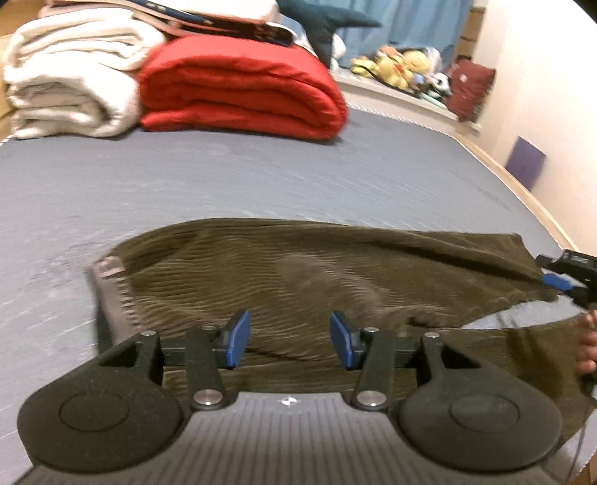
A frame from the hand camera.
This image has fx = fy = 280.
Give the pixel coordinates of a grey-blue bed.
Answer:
column 224, row 179
